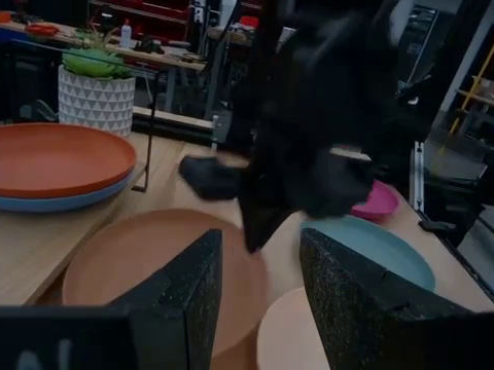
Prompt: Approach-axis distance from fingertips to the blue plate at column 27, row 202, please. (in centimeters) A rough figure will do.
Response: 20

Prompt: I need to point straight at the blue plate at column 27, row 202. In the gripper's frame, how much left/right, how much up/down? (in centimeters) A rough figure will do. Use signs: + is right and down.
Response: -22, 7

